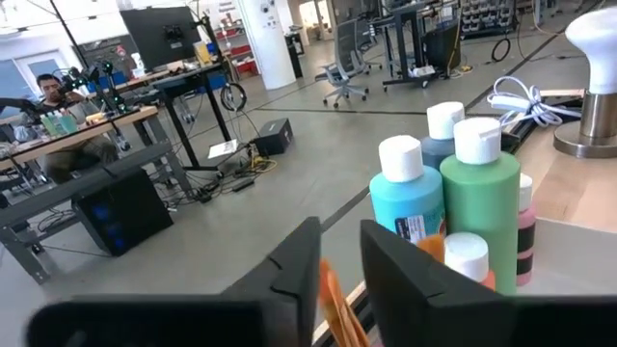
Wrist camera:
Q: The teal bottle @ [408, 209] is how far from the camera in cm? Format: JSON
A: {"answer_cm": 20.1}
Q: To point the jaws dead-on at the orange paintbrush @ [335, 299], how much should they move horizontally and vertically in the end effector's frame in cm? Format: JSON Count left and up as positive.
A: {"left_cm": 0.1, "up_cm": -2.5}
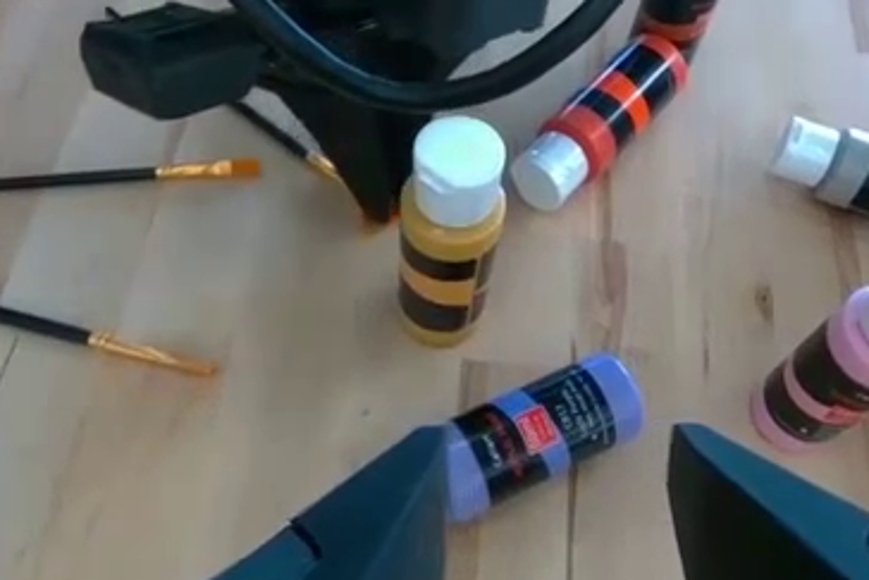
Q: The purple bottle @ [543, 428] is how far from the camera in cm? Format: JSON
A: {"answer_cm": 26.2}
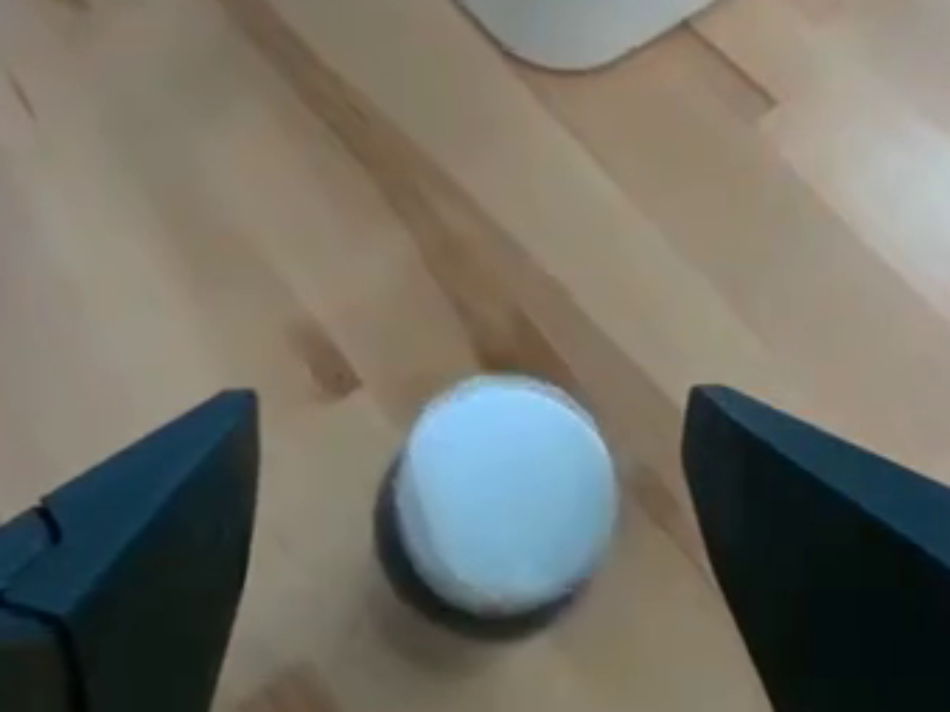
Q: The white cap @ [494, 500] is how far from the camera in cm? Format: JSON
A: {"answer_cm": 11.2}
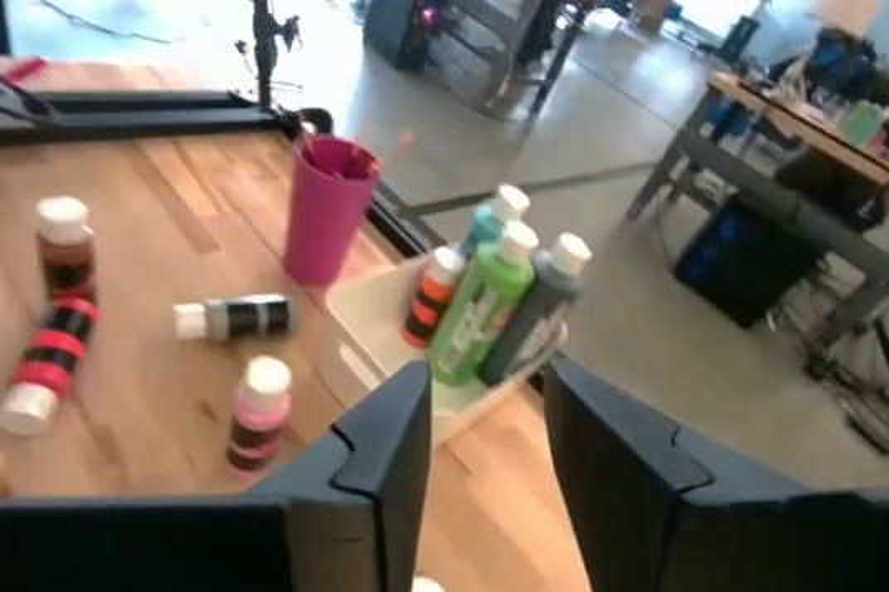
Q: The smooth magenta cup @ [329, 209] is how far from the camera in cm? Format: JSON
A: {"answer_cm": 47.8}
